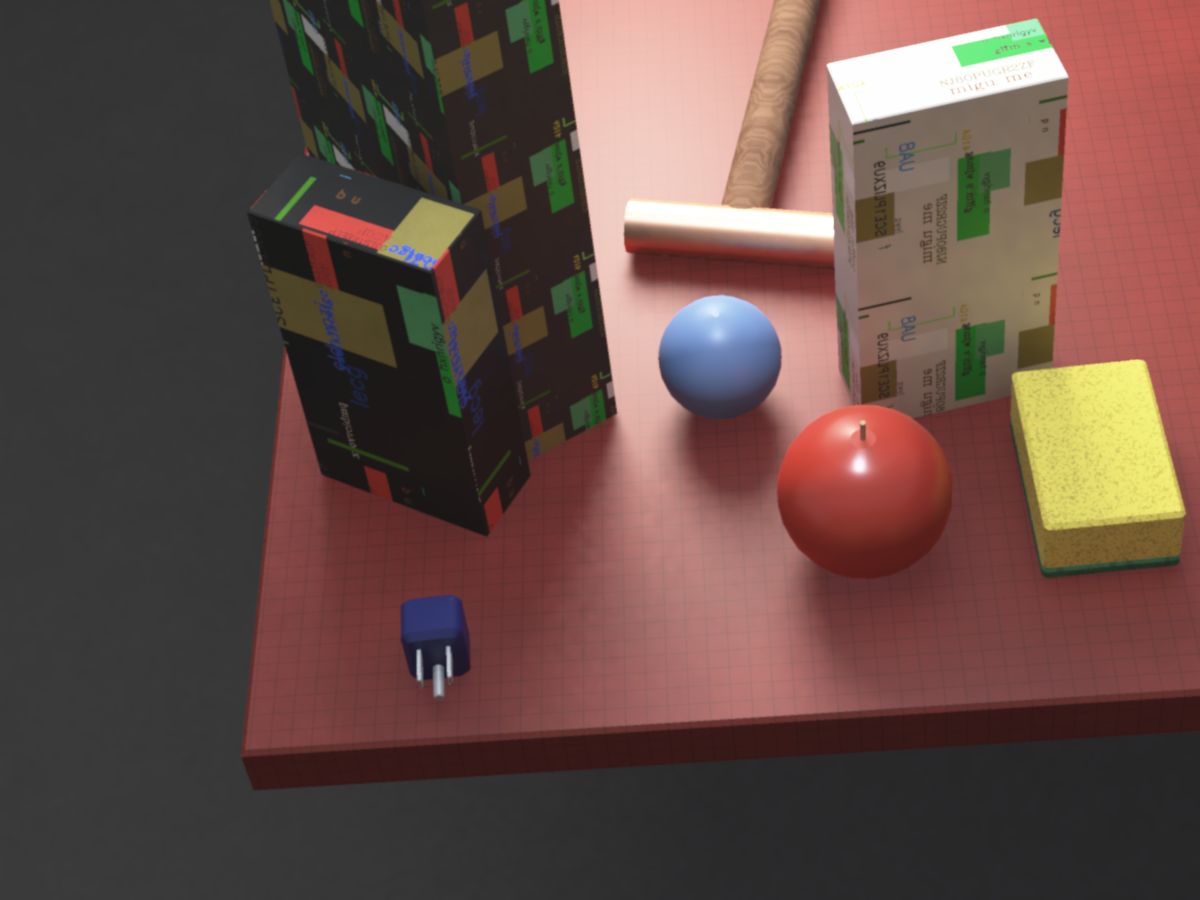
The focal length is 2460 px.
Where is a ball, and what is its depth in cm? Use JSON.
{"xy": [720, 357], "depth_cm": 110.2}
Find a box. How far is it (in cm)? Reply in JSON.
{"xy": [946, 216], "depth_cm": 104.0}
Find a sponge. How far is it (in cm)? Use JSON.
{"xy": [1096, 469], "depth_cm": 105.5}
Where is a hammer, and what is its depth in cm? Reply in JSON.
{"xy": [749, 173], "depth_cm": 121.5}
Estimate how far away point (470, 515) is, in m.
1.104
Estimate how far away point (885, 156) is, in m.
1.008
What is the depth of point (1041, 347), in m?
1.114
